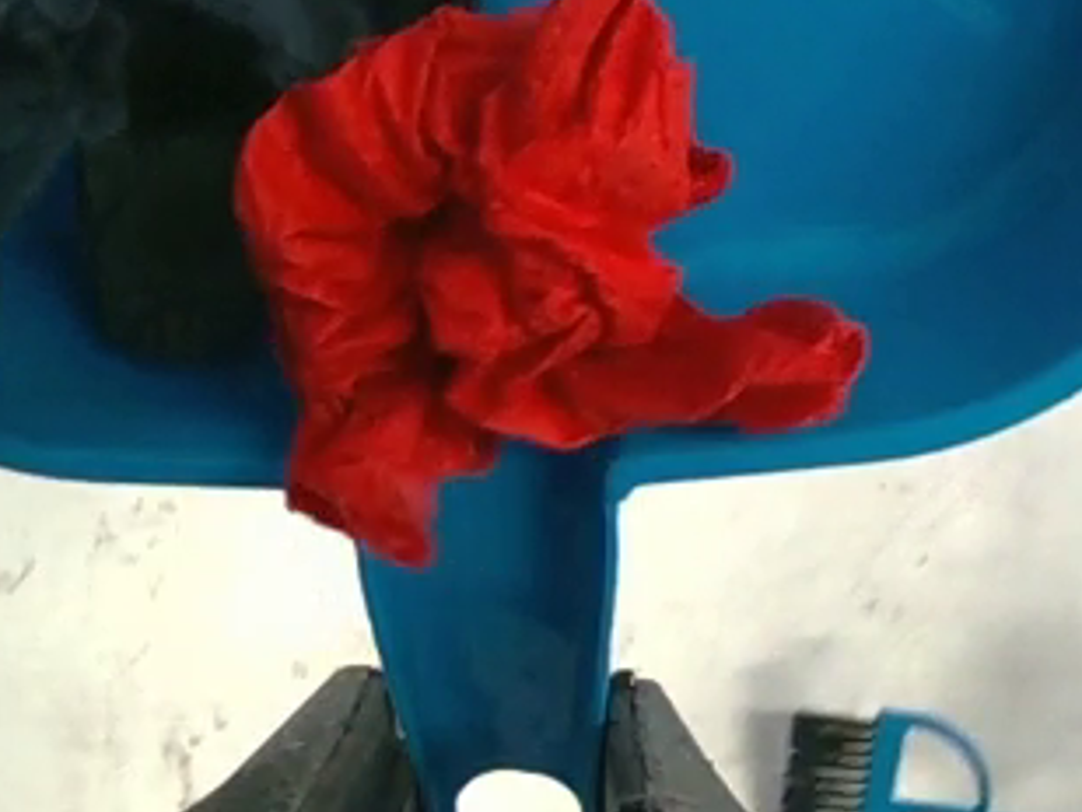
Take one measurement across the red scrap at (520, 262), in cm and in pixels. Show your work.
Actual span ≈ 3.2 cm
Edge pixels: (433, 14), (585, 443)
Span in the image = √((585 - 433)² + (443 - 14)²) = 455 px
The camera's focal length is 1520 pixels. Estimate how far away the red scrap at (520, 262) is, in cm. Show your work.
Depth = focal length × actual span / span in the image = 1520 × 3.2 / 455 = 10.7 cm
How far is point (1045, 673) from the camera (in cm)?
77.2
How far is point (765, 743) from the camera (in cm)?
63.2
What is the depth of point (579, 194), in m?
0.104
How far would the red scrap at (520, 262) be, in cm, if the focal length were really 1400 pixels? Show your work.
Depth = focal length × actual span / span in the image = 1400 × 3.2 / 455 = 9.8 cm
